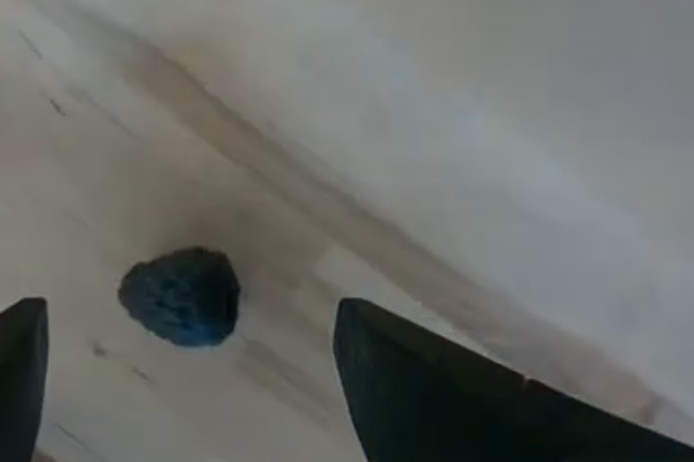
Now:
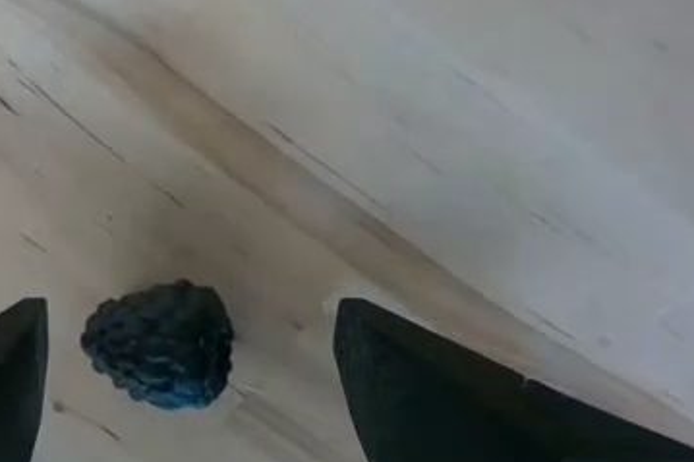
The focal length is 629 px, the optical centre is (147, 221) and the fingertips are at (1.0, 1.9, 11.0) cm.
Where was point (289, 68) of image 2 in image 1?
[282, 79]
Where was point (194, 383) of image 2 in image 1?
[208, 326]
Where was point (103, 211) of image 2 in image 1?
[134, 192]
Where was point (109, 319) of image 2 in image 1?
[139, 278]
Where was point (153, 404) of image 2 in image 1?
[176, 343]
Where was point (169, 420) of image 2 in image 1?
[188, 357]
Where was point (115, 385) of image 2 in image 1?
[145, 328]
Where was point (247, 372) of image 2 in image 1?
[251, 321]
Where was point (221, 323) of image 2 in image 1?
[230, 281]
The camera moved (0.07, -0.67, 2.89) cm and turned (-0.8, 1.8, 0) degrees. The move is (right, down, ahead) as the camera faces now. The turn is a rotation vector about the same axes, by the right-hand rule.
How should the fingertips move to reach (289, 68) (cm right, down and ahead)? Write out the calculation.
In image 1: (282, 79)
Lens distortion: small
With the camera's turn undone = (282, 79) rotated by (0.8, -1.8, 0) degrees = (262, 71)
Parallax in x = 262 − 289 = -27 px
Pixels from centre = 262 − 147 = 115 px
Depth = (focal length × move right − pixels from centre × move ahead) ÷ parallax = (629 × 0.07 − 115 × 2.89) ÷ (-27) = (44.03 − 332.35) ÷ (-27) = -288.32 ÷ (-27) = 10.7 cm
Right of the camera = (x − centre x) × depth ÷ focal length = (289 − 147) × 10.7 ÷ 629 = 2.4 cm
Down from the camera = (y − centre y) × depth ÷ focal length = (68 − 221) × 10.7 ÷ 629 = -2.6 cm
Offset = (right, down, depth) − fingertips = (2.4, -2.6, 10.7) − (1.0, 1.9, 11.0) = (1.4, -4.5, -0.3) cm
Is that point where the fingertips would close? no
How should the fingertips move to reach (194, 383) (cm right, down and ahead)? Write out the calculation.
In image 1: (208, 326)
Lens distortion: small
With the camera's turn undone = (208, 326) rotated by (0.8, -1.8, 0) degrees = (188, 317)
Parallax in y = 317 − 383 = -66 px
Pixels from centre = 317 − 221 = 96 px
Depth = (focal length × move down − pixels from centre × move ahead) ÷ parallax = (629 × (-0.67) − 96 × 2.89) ÷ (-66) = (-421.43 − 277.44) ÷ (-66) = -698.87 ÷ (-66) = 10.6 cm
Right of the camera = (x − centre x) × depth ÷ focal length = (194 − 147) × 10.6 ÷ 629 = 0.8 cm
Down from the camera = (y − centre y) × depth ÷ focal length = (383 − 221) × 10.6 ÷ 629 = 2.7 cm
Offset = (right, down, depth) − fingertips = (0.8, 2.7, 10.6) − (1.0, 1.9, 11.0) = (-0.2, 0.8, -0.4) cm
Is that point where the fingertips would close? yes
